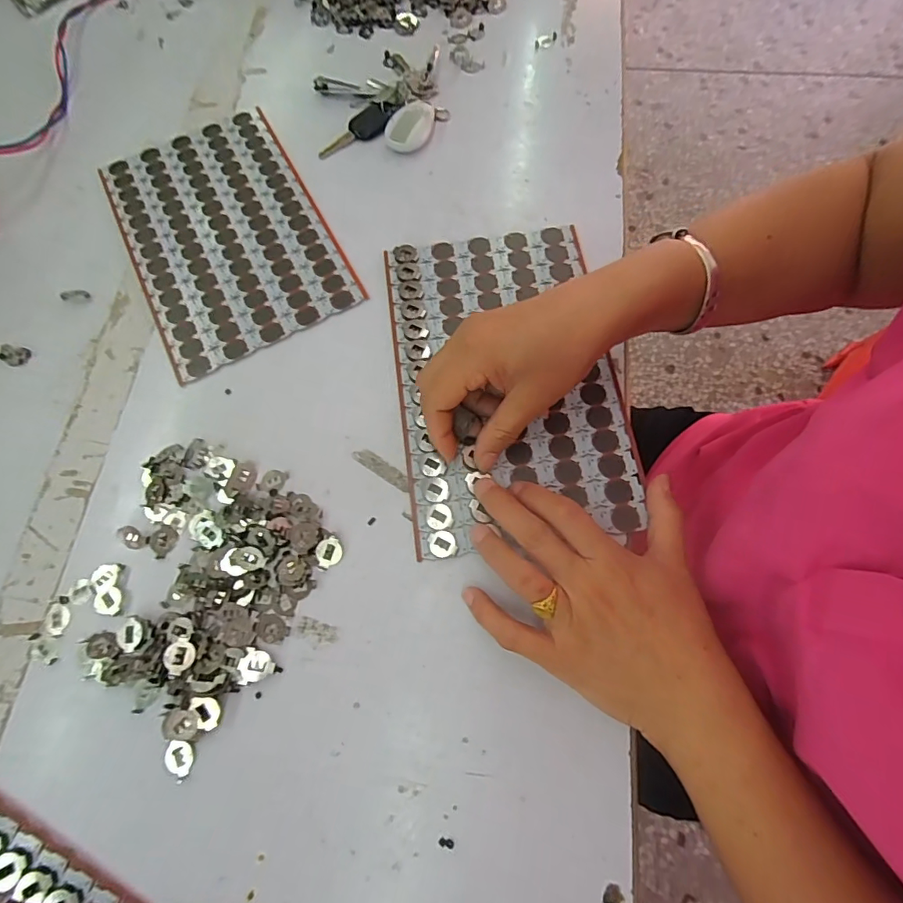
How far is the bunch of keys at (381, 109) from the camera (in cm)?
44.0
